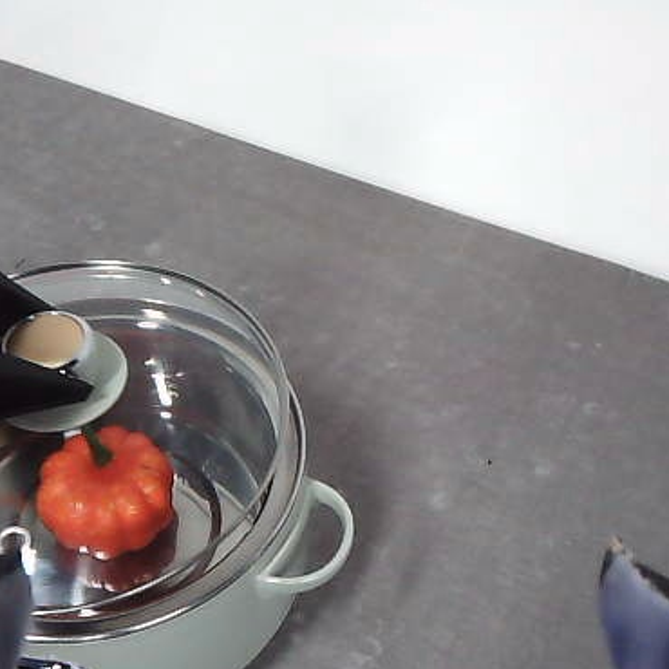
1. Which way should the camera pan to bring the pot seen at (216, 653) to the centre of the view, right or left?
left
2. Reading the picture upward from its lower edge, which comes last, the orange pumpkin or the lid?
the lid
